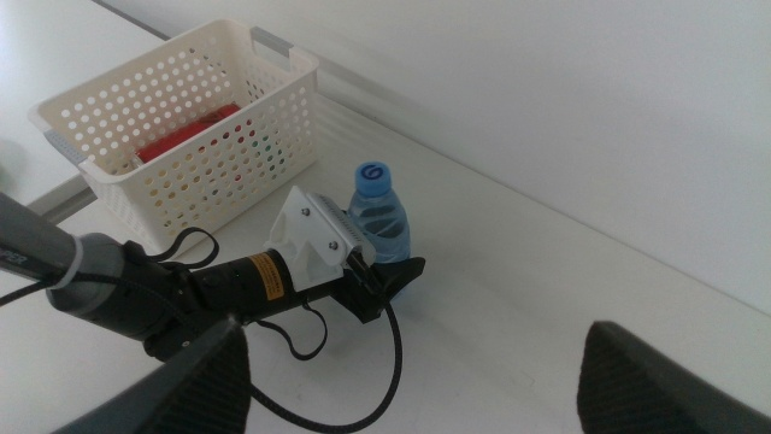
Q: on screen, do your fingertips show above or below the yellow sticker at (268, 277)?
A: below
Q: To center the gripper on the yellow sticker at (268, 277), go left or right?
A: left
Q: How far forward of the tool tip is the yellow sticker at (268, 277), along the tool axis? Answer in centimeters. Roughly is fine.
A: 30
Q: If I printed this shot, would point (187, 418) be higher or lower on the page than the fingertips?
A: lower
